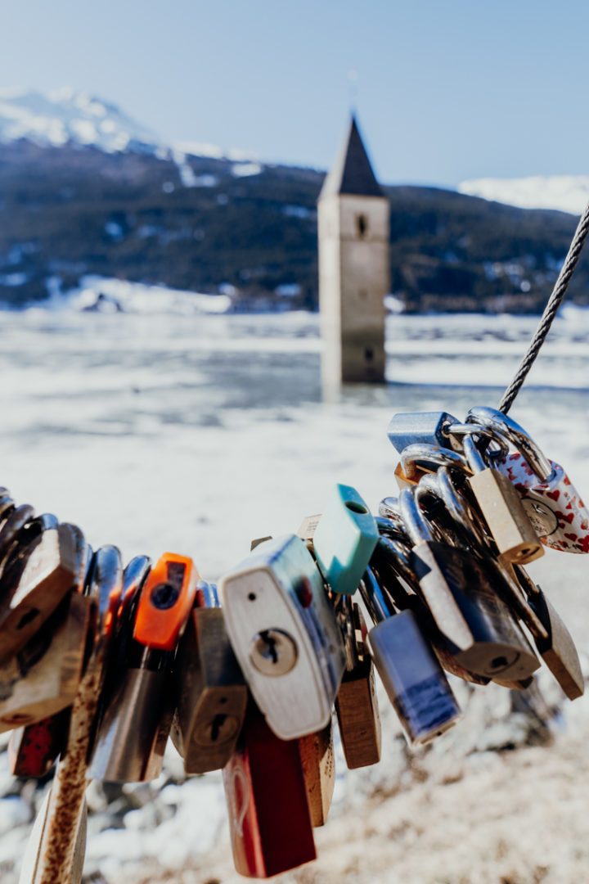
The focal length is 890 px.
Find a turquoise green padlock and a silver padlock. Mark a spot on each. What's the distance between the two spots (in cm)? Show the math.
Turquoise green padlock: pixel (344, 539), depth ≈ 27.4 cm
Silver padlock: pixel (285, 634), depth ≈ 25.3 cm
Difference in the image plane ≈ 3.1 cm
Depth difference = 27.4 − 25.3 = 2.1 cm
Straight-line distance = √(difference in the image plane² + depth difference²) = √(3.1² + 2.1²) = 3.7 cm
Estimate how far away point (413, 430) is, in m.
0.330
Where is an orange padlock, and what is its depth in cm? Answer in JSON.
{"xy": [166, 602], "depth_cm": 27.8}
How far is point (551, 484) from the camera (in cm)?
31.4
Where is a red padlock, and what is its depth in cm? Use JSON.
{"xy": [38, 745], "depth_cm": 27.7}
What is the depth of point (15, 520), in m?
0.279
